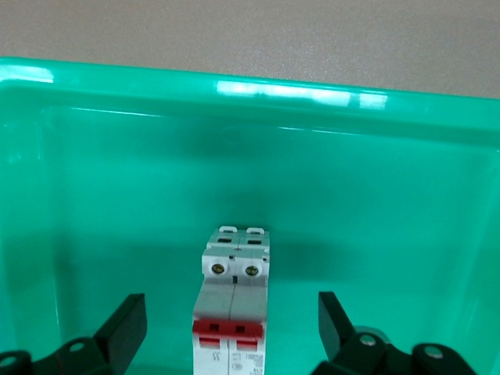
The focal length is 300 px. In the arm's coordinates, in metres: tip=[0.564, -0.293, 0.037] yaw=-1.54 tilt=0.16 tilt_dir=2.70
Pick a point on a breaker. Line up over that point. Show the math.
Breaker: at (230, 312)
Spot straight below the gripper: (232, 298)
Error right in the picture ≈ 0.002 m
Error up in the picture ≈ 0.009 m (as if seen from straight overhead; perspective puts the point's pixel below the landing spot)
Picture right, in the arm's axes = (cos(yaw), sin(yaw)) = (cos(-1.54), sin(-1.54)) = (0.031, -1.000)
Picture up, in the arm's axes = (-sin(yaw), cos(yaw)) = (1.000, 0.031)
Move = error right · picture right + error up · picture up = 0.002 · (0.031, -1.000) + 0.009 · (1.000, 0.031) = (0.009, -0.002) m
Target = tip + move = (0.564, -0.293) + (0.009, -0.002) = (0.573, -0.295) m
Length of the move = √(0.009² + (-0.002)²) = 0.009 m
Lined up to begin with (within 0.02 m)? 0.009 < 0.02, so yes
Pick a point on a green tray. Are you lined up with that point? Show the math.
Green tray: at (372, 185)
Spot straight below the gripper: (232, 298)
Error right in the picture ≈ 0.082 m
Error up in the picture ≈ 0.054 m
Picture right, in the arm's axes = (cos(yaw), sin(yaw)) = (cos(-1.54), sin(-1.54)) = (0.031, -1.000)
Picture up, in the arm's axes = (-sin(yaw), cos(yaw)) = (1.000, 0.031)
Move = error right · picture right + error up · picture up = 0.082 · (0.031, -1.000) + 0.054 · (1.000, 0.031) = (0.057, -0.080) m
Target = tip + move = (0.564, -0.293) + (0.057, -0.080) = (0.621, -0.373) m
Length of the move = √(0.057² + (-0.080)²) = 0.098 m
Lined up (within 0.02 m)? 0.098 ≥ 0.02, so no
